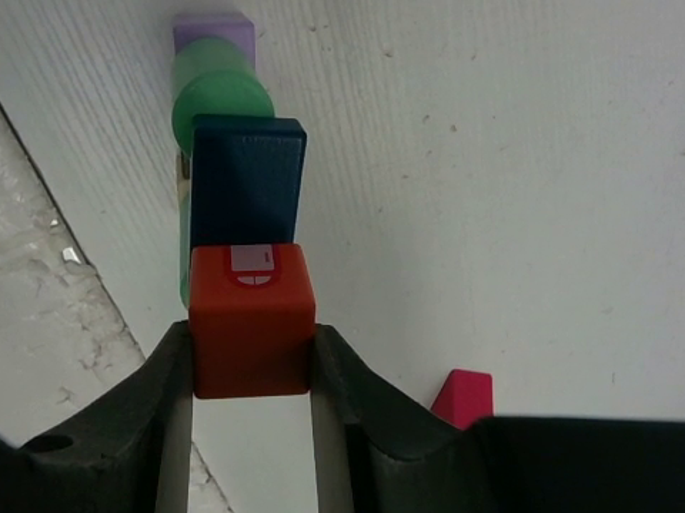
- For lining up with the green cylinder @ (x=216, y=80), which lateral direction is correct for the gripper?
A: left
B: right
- A
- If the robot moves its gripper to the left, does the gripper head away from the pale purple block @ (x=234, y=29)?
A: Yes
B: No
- B
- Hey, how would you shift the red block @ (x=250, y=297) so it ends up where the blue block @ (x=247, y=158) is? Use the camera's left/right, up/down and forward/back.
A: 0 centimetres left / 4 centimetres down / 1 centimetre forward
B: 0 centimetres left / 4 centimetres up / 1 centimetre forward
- B
